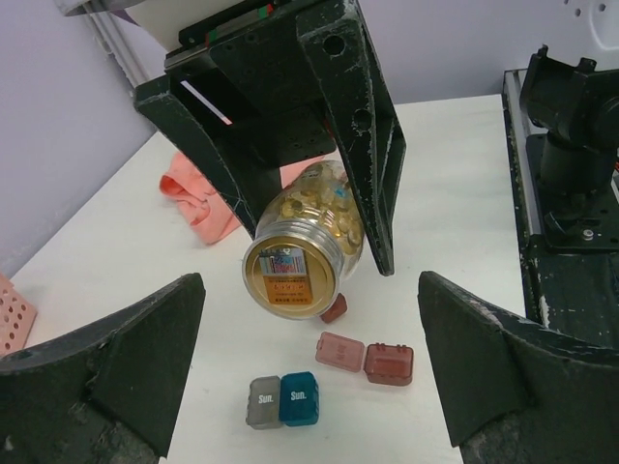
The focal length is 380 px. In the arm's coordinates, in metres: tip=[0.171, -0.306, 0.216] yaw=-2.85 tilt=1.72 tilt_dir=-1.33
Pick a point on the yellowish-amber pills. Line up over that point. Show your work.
Yellowish-amber pills: at (327, 208)
Spot straight below the gripper: (309, 280)
Offset right in the picture ~ 0.011 m
Offset up in the picture ~ 0.031 m
Picture right, in the arm's axes = (cos(yaw), sin(yaw)) = (cos(-2.85), sin(-2.85)) = (-0.958, -0.287)
Picture up, in the arm's axes = (-sin(yaw), cos(yaw)) = (0.287, -0.958)
Move = offset right * picture right + offset up * picture up = 0.011 * (-0.958, -0.287) + 0.031 * (0.287, -0.958) = (-0.002, -0.033) m
Goal = tip + move = (0.171, -0.306) + (-0.002, -0.033) = (0.169, -0.339) m
Distance to move = sqrt((-0.002)**2 + (-0.033)**2) = 0.033 m
Lined up before the move (within 0.02 m)? 0.033 >= 0.02, so no
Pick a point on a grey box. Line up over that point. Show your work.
Grey box: at (263, 401)
Spot straight below the gripper: (309, 280)
Offset right in the picture ~ -0.092 m
Offset up in the picture ~ 0.040 m (measured parallel to the ground, though from here the point appears below the landing spot)
Picture right, in the arm's axes = (cos(yaw), sin(yaw)) = (cos(-2.85), sin(-2.85)) = (-0.958, -0.287)
Picture up, in the arm's axes = (-sin(yaw), cos(yaw)) = (0.287, -0.958)
Move = offset right * picture right + offset up * picture up = -0.092 * (-0.958, -0.287) + 0.040 * (0.287, -0.958) = (0.100, -0.012) m
Goal = tip + move = (0.171, -0.306) + (0.100, -0.012) = (0.271, -0.318) m
Distance to move = sqrt(0.100**2 + (-0.012)**2) = 0.101 m
Lined up before the move (within 0.02 m)? 0.101 >= 0.02, so no
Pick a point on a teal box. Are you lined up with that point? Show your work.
Teal box: at (299, 398)
Spot straight below the gripper: (309, 280)
Offset right in the picture ~ -0.062 m
Offset up in the picture ~ 0.038 m (measured parallel to the ground, though from here the point appears below the landing spot)
Picture right, in the arm's axes = (cos(yaw), sin(yaw)) = (cos(-2.85), sin(-2.85)) = (-0.958, -0.287)
Picture up, in the arm's axes = (-sin(yaw), cos(yaw)) = (0.287, -0.958)
Move = offset right * picture right + offset up * picture up = -0.062 * (-0.958, -0.287) + 0.038 * (0.287, -0.958) = (0.070, -0.019) m
Goal = tip + move = (0.171, -0.306) + (0.070, -0.019) = (0.241, -0.325) m
Distance to move = sqrt(0.070**2 + (-0.019)**2) = 0.073 m
Lined up (within 0.02 m)? 0.073 >= 0.02, so no
